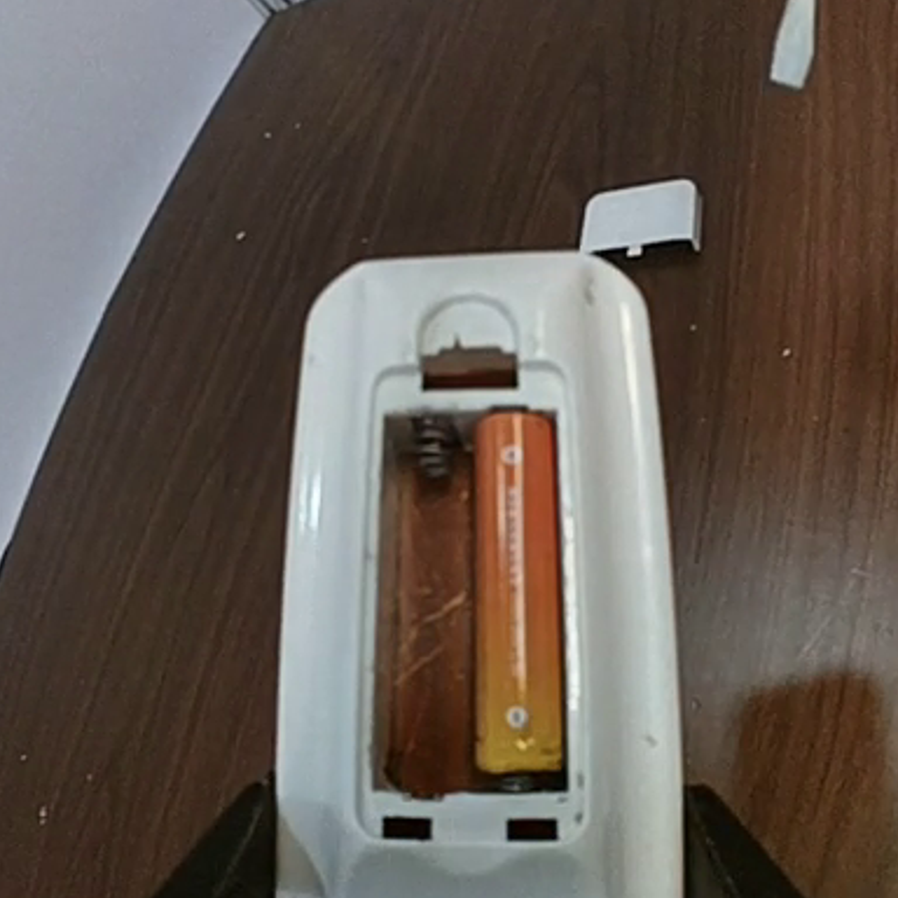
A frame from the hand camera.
<question>Give me the depth of the battery.</question>
<answer>87 mm</answer>
